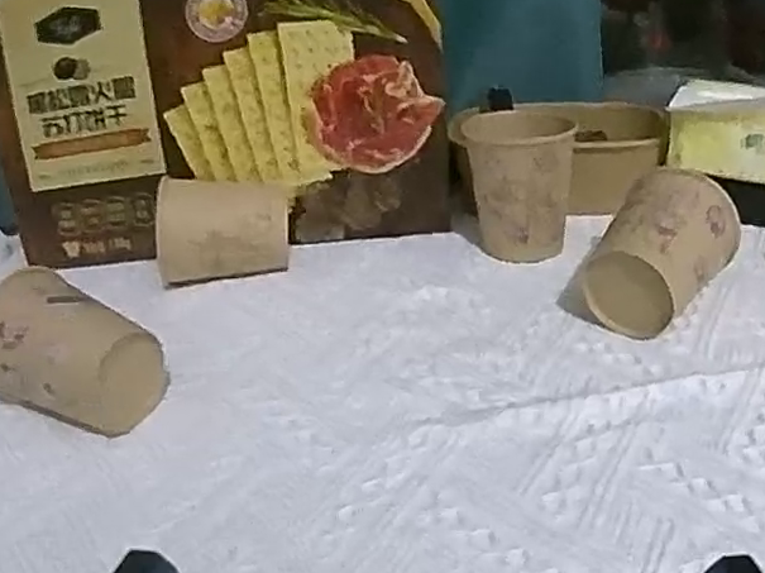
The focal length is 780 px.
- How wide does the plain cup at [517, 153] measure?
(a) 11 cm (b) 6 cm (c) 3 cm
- b
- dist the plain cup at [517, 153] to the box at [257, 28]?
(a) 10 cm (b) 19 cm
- b
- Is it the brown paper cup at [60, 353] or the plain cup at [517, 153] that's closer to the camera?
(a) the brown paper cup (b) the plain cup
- a
